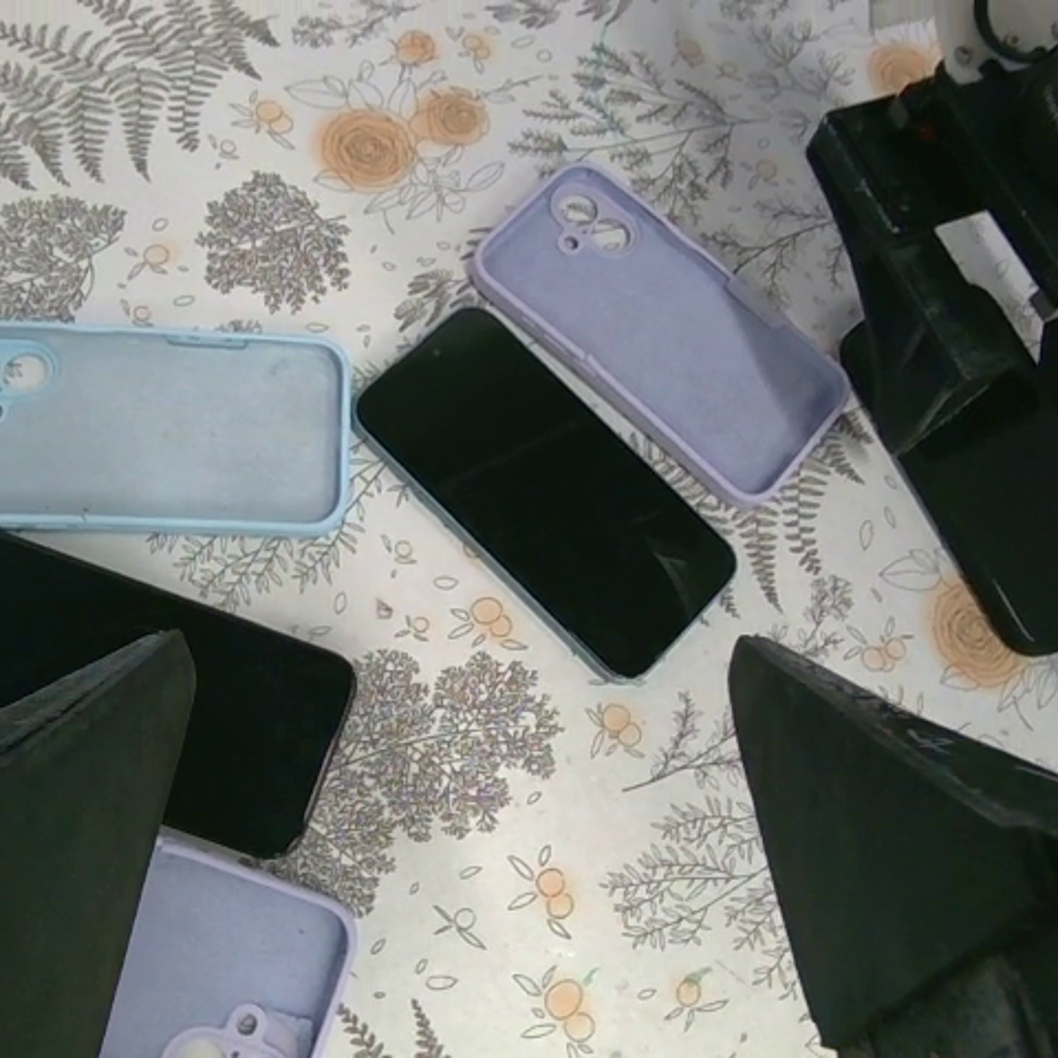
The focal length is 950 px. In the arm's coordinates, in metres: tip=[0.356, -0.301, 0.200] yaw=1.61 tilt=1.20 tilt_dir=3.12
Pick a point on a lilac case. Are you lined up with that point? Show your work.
Lilac case: at (589, 270)
Spot straight below the gripper: (372, 764)
Gap right in the picture ≈ 0.082 m
Gap up in the picture ≈ 0.198 m
Picture right, in the arm's axes = (cos(yaw), sin(yaw)) = (cos(1.61), sin(1.61)) = (-0.039, 0.999)
Picture up, in the arm's axes = (-sin(yaw), cos(yaw)) = (-0.999, -0.039)
Move = gap right × picture right + gap up × picture up = 0.082 × (-0.039, 0.999) + 0.198 × (-0.999, -0.039) = (-0.201, 0.074) m
New position = tip + move = (0.356, -0.301) + (-0.201, 0.074) = (0.155, -0.227) m
Length of the move = √((-0.201)² + 0.074²) = 0.214 m
Lined up (within 0.02 m)? 0.214 ≥ 0.02, so no
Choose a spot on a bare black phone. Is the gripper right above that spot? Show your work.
Bare black phone: at (499, 441)
Spot straight below the gripper: (372, 764)
Gap right in the picture ≈ 0.043 m
Gap up in the picture ≈ 0.117 m
Picture right, in the arm's axes = (cos(yaw), sin(yaw)) = (cos(1.61), sin(1.61)) = (-0.039, 0.999)
Picture up, in the arm's axes = (-sin(yaw), cos(yaw)) = (-0.999, -0.039)
Move = gap right × picture right + gap up × picture up = 0.043 × (-0.039, 0.999) + 0.117 × (-0.999, -0.039) = (-0.119, 0.038) m
New position = tip + move = (0.356, -0.301) + (-0.119, 0.038) = (0.237, -0.263) m
Length of the move = √((-0.119)² + 0.038²) = 0.125 m
Lined up (within 0.02 m)? 0.125 ≥ 0.02, so no
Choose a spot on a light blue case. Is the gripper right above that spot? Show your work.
Light blue case: at (89, 428)
Spot straight below the gripper: (372, 764)
Gap right in the picture ≈ -0.106 m
Gap up in the picture ≈ 0.115 m
Picture right, in the arm's axes = (cos(yaw), sin(yaw)) = (cos(1.61), sin(1.61)) = (-0.039, 0.999)
Picture up, in the arm's axes = (-sin(yaw), cos(yaw)) = (-0.999, -0.039)
Move = gap right × picture right + gap up × picture up = -0.106 × (-0.039, 0.999) + 0.115 × (-0.999, -0.039) = (-0.111, -0.110) m
New position = tip + move = (0.356, -0.301) + (-0.111, -0.110) = (0.245, -0.411) m
Length of the move = √((-0.111)² + (-0.110)²) = 0.156 m
Lined up (within 0.02 m)? 0.156 ≥ 0.02, so no
